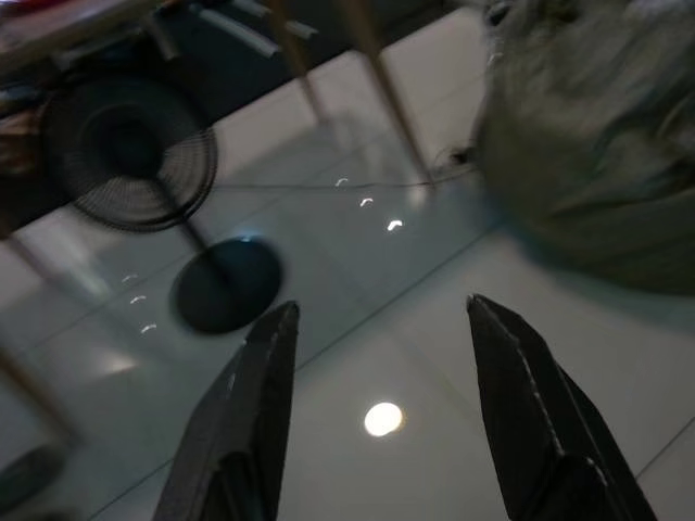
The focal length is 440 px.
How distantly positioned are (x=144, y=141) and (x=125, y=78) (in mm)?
125

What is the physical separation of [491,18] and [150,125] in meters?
0.811

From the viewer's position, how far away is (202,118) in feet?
3.190

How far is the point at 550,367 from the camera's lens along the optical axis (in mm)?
86

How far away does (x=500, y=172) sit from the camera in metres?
1.042

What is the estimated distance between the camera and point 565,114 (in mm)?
857

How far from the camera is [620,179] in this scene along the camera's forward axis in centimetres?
82.7

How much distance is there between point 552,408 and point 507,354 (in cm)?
1.5

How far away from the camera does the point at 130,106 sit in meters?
0.893

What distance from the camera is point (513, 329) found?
0.090 m

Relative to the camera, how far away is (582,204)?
0.876 metres

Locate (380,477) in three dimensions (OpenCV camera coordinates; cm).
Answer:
(4.3, 41.5, 83.9)

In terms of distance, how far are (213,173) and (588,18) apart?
0.834 meters

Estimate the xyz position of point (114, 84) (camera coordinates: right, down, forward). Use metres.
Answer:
(-0.468, -0.333, 0.853)

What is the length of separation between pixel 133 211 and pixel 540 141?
0.868 m

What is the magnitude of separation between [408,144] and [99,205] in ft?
2.532

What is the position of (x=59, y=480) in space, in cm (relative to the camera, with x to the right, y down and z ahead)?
(-65.1, 48.7, 96.4)

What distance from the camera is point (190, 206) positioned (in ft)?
3.293
